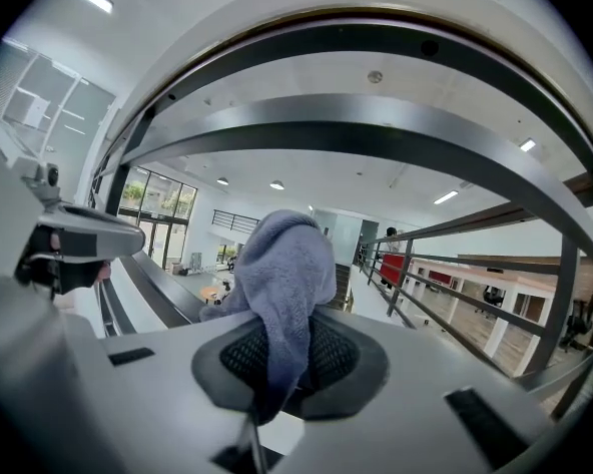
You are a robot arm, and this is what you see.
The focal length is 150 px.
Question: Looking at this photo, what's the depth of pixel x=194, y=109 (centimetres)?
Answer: That's 304.9 centimetres.

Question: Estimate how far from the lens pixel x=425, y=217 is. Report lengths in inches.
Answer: About 198.9 inches from the camera.

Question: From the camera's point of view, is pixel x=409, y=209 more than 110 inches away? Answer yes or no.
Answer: yes

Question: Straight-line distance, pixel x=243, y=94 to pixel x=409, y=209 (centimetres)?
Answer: ~679.1 centimetres

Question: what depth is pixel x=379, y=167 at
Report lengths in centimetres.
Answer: The depth is 462.1 centimetres.

